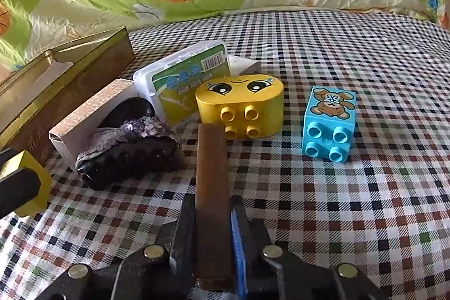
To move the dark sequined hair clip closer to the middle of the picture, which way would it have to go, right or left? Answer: Right
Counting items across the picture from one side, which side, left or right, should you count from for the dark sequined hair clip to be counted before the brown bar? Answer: Left
